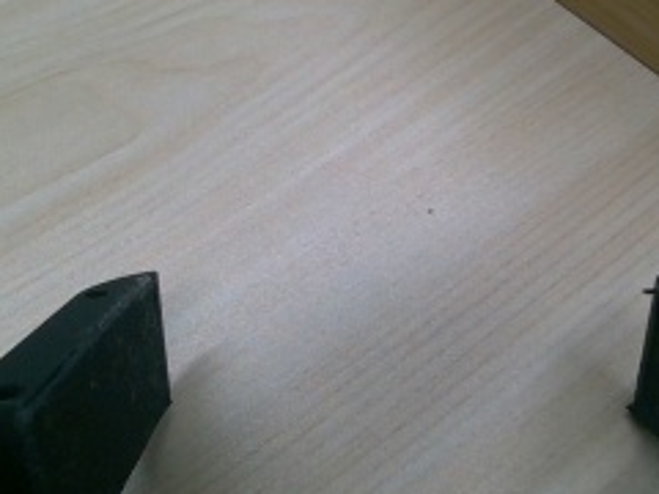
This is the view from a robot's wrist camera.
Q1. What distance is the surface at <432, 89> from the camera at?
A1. About 0.143 meters.

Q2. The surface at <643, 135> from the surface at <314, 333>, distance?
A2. About 0.089 meters.

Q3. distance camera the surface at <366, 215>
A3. About 0.126 meters.

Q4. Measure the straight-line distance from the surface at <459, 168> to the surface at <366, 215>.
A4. About 0.024 meters.

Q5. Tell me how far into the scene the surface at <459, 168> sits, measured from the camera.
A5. About 0.131 meters.

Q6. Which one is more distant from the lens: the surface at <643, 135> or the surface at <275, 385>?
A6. The surface at <643, 135>.

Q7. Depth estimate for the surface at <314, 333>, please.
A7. About 0.113 meters.

